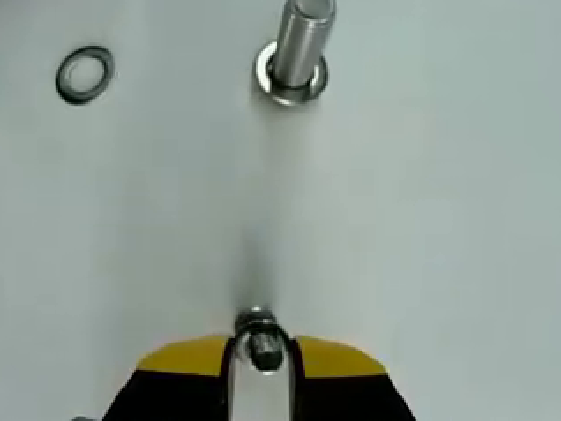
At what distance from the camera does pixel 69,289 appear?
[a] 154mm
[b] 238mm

a

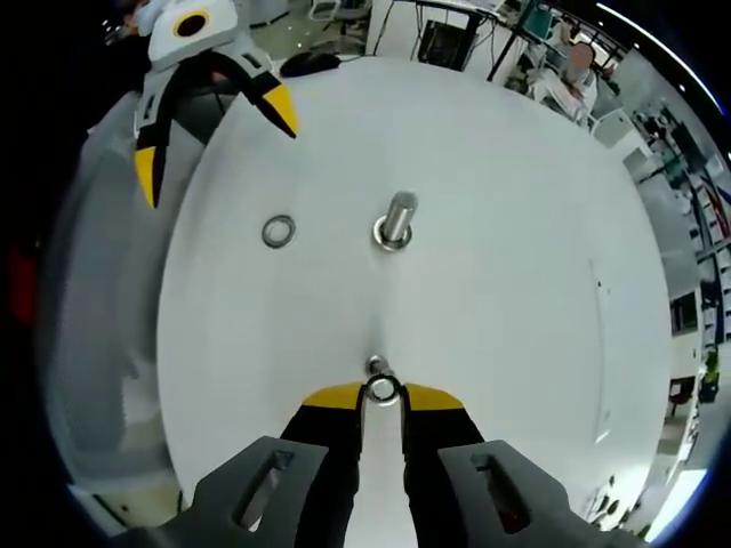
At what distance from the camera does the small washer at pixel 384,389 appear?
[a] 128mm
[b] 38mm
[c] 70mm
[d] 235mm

a

